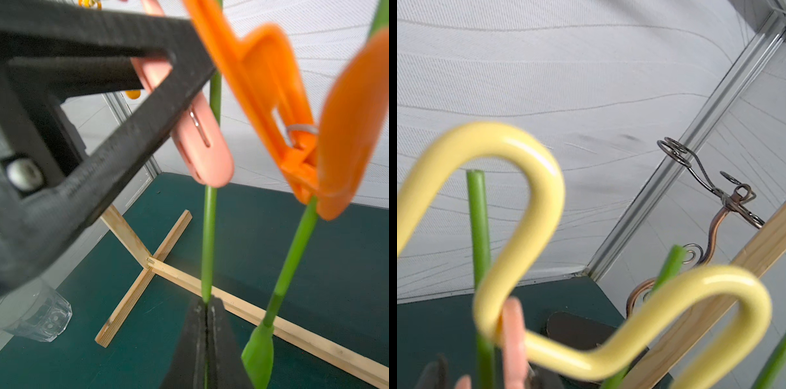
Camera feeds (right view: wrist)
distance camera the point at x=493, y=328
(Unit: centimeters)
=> Looks like 7.5 centimeters.
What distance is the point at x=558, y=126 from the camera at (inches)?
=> Estimated at 20.3 inches.
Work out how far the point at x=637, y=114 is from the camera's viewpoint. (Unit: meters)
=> It's about 0.629 meters away.
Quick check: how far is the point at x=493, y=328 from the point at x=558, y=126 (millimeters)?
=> It's about 457 millimeters.
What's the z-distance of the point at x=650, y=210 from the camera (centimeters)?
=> Roughly 82.9 centimeters.
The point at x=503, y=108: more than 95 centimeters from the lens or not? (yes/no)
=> No
